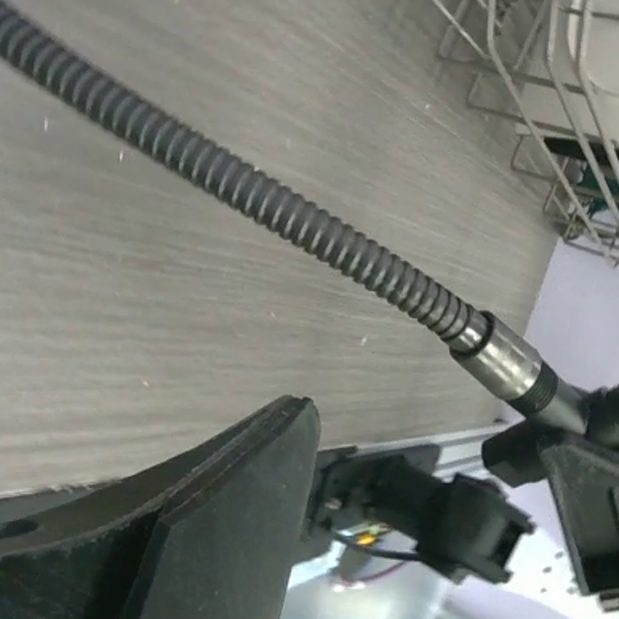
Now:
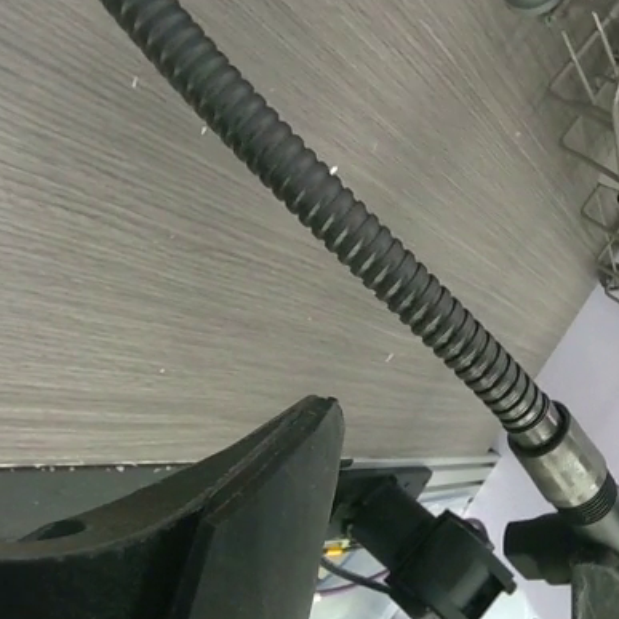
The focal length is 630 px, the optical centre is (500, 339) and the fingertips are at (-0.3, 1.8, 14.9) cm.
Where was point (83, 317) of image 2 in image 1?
[59, 345]
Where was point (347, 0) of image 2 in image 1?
[222, 13]
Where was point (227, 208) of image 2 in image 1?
[165, 223]
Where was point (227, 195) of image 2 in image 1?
[162, 211]
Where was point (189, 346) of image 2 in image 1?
[165, 357]
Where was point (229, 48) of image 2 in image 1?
[122, 76]
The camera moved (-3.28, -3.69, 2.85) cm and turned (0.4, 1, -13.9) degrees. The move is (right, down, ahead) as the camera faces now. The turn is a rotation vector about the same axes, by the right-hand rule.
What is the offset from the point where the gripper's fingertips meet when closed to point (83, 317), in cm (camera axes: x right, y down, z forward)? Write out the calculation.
Same point in image 1: (59, 345)
Lens distortion: small
With the camera's turn undone = (59, 345) rotated by (-0.4, -1, 13.9) degrees = (54, 241)
Disparity in y = 241 - 317 = -76 px
Pixels from centre = 241 - 339 = -98 px
Depth = (focal length * move down - pixels from centre * move ahead) / disparity = (630 * (-3.69) - (-98) * 2.85) / (-76) = (-2324.7 - (-279.3)) / (-76) = -2045.4 / (-76) = 26.9 cm
Right of the camera: about -18.1 cm
Down from the camera: about -0.9 cm
Offset = (right, down, depth) - fingertips = (-18.1, -0.9, 26.9) - (-0.3, 1.8, 14.9) = (-17.8, -2.7, 12.0) cm
Between the fingers? no
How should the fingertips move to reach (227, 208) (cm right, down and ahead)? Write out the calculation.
Same point in image 1: (165, 223)
Lens distortion: small
With the camera's turn undone = (165, 223) rotated by (-0.4, -1, 13.9) degrees = (189, 148)
Disparity in y = 148 - 208 = -60 px
Pixels from centre = 148 - 339 = -191 px
Depth = (focal length * move down - pixels from centre * move ahead) / disparity = (630 * (-3.69) - (-191) * 2.85) / (-60) = (-2324.7 - (-544.35)) / (-60) = -1780.35 / (-60) = 29.7 cm
Right of the camera = (x - centre x) * depth / focal length = (227 - 500) * 29.7 / 630 = -12.9 cm
Down from the camera = (y - centre y) * depth / focal length = (208 - 339) * 29.7 / 630 = -6.2 cm
Offset = (right, down, depth) - fingertips = (-12.9, -6.2, 29.7) - (-0.3, 1.8, 14.9) = (-12.6, -8.0, 14.8) cm
Between the fingers? no
